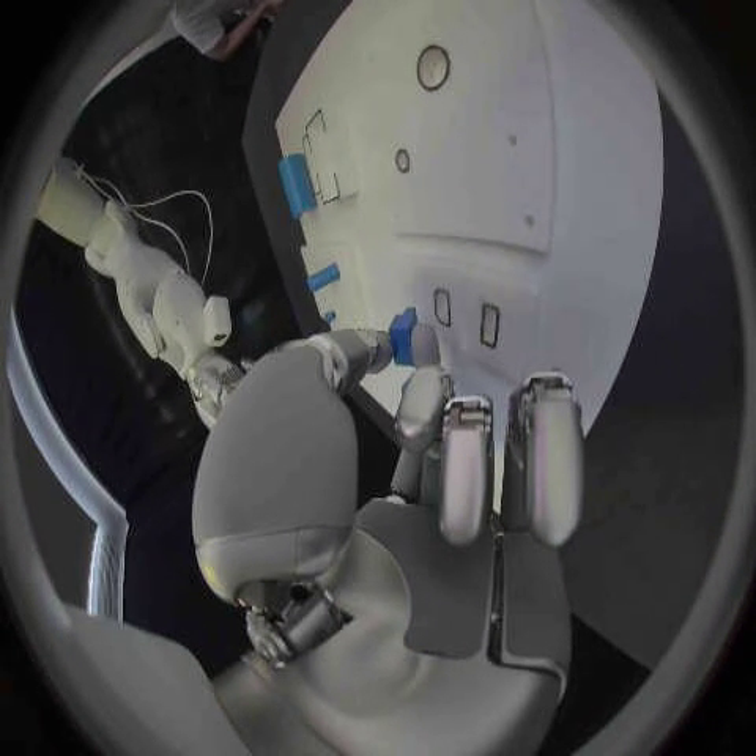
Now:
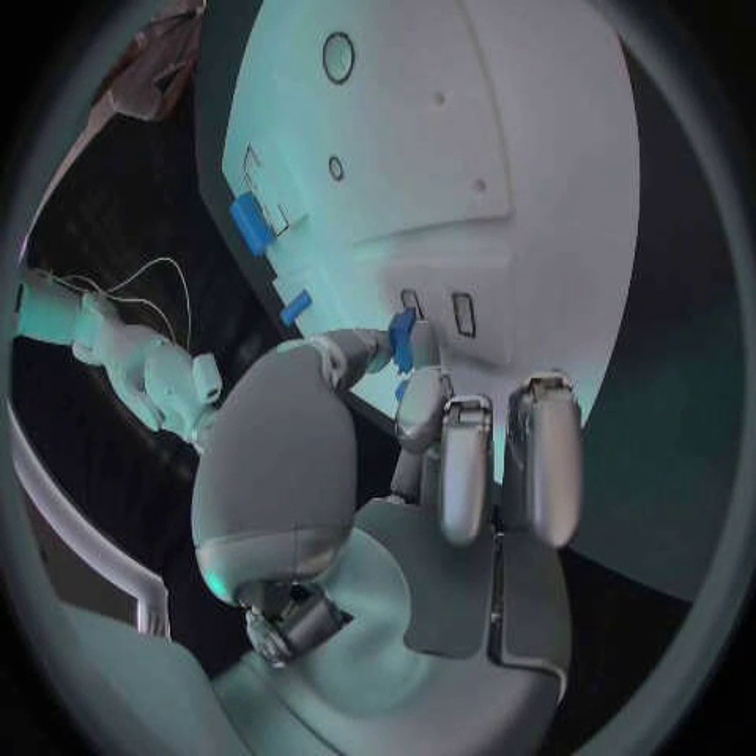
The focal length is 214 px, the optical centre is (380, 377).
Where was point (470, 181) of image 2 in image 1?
[522, 214]
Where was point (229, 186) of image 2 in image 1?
[279, 143]
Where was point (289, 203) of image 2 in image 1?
[343, 177]
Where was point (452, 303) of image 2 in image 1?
[481, 313]
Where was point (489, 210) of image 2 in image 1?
[531, 242]
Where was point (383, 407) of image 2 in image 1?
[384, 405]
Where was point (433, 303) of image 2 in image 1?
[463, 308]
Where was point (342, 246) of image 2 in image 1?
[386, 233]
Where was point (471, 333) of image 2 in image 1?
[492, 343]
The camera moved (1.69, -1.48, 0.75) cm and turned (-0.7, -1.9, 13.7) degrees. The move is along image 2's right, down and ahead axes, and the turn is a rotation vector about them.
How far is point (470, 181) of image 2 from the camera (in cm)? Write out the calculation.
Same point in image 1: (522, 214)
Lens distortion: too large to triangulate
Estimated depth ≈ 6.7 cm
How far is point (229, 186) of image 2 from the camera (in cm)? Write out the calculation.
Same point in image 1: (279, 143)
Lens distortion: too large to triangulate
Estimated depth ≈ 22.6 cm
